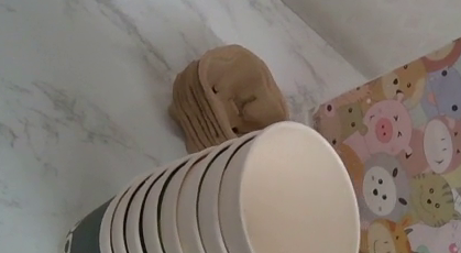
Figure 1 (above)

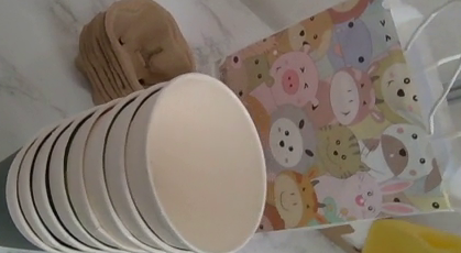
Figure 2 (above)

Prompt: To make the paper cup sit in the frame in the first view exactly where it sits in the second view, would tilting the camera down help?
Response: Yes.

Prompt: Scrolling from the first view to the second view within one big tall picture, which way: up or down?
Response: Down.

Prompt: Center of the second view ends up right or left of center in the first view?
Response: Right.

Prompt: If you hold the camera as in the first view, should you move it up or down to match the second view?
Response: Down.

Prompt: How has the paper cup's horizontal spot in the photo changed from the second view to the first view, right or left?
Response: Right.

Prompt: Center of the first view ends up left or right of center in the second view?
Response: Left.

